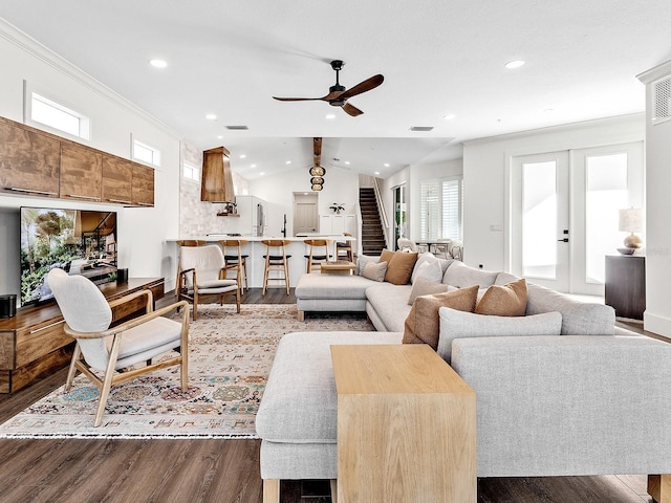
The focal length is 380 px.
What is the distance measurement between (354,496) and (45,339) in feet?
8.86

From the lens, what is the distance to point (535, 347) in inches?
59.5

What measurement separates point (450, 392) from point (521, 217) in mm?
6321

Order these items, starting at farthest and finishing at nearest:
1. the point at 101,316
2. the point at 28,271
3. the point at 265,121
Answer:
1. the point at 265,121
2. the point at 28,271
3. the point at 101,316

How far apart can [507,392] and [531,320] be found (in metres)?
0.39

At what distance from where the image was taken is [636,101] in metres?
4.93

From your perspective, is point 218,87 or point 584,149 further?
point 584,149

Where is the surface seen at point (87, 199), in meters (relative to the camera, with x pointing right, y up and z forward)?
(-2.36, 0.49, 3.65)

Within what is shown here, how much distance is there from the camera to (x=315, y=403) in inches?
59.1

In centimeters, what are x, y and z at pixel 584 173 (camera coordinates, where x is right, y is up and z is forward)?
(397, 125, 612)

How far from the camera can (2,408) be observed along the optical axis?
2.40 m

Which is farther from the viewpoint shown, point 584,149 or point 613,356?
point 584,149

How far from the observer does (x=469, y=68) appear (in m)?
3.94

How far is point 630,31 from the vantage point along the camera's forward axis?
10.5ft

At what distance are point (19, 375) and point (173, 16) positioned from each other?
2837mm

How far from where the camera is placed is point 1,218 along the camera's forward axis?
3.13 metres

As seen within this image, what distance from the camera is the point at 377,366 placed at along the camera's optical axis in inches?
60.5

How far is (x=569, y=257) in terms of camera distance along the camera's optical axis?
249 inches

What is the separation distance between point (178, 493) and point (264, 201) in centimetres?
1100

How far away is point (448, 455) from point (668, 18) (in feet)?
12.3

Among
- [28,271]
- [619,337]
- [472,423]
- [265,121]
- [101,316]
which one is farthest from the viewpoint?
[265,121]

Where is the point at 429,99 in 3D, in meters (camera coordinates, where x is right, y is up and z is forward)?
(1.20, 1.95, 4.90)

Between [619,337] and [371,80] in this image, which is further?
[371,80]
